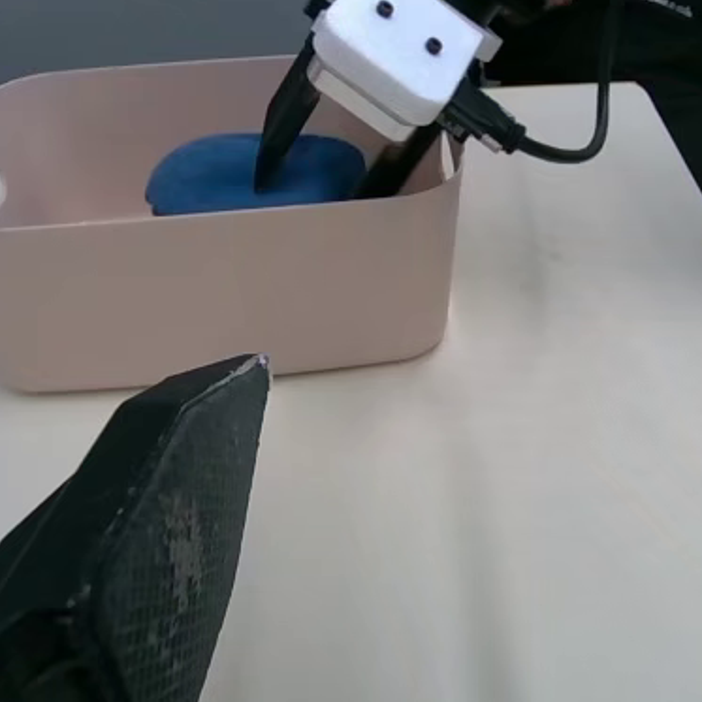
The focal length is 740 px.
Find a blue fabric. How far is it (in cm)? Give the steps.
Position in the image: (206, 175)
Endpoints: (152, 178), (362, 160)
Size in pixels = sqrt((362 - 152)^2 + (178 - 160)^2) = 211 px
Actual size ≈ 9.5 cm
Depth = focal length * actual size / size in pixels = 740 * 9.5 / 211 = 33.3 cm
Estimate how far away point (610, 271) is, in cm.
41.2
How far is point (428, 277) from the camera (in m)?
0.313
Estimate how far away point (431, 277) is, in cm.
31.5
